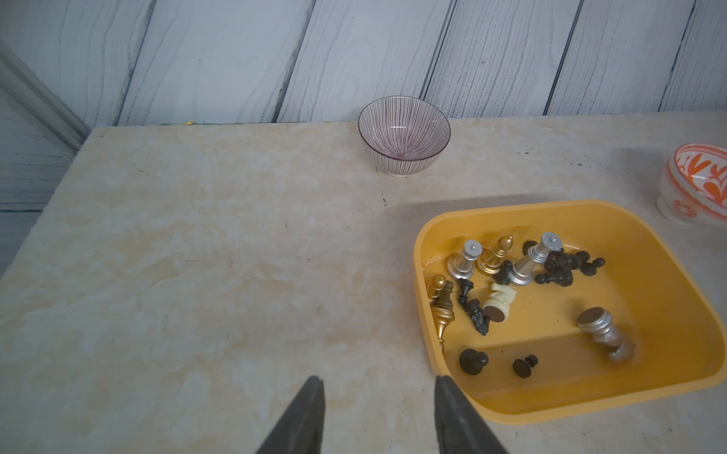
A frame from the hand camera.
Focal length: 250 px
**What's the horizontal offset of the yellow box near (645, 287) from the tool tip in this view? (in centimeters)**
27.1 right

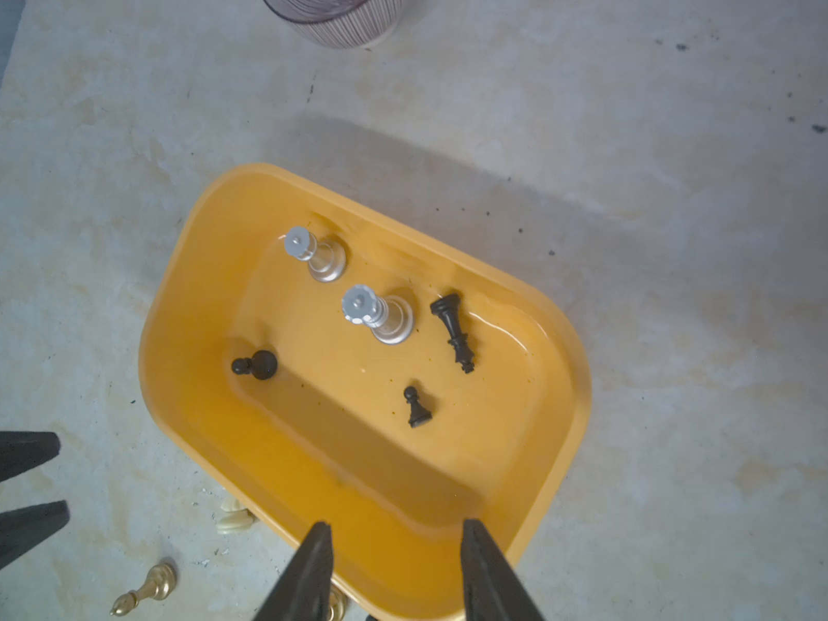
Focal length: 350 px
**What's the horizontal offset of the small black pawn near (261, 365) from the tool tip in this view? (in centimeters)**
10.2 left

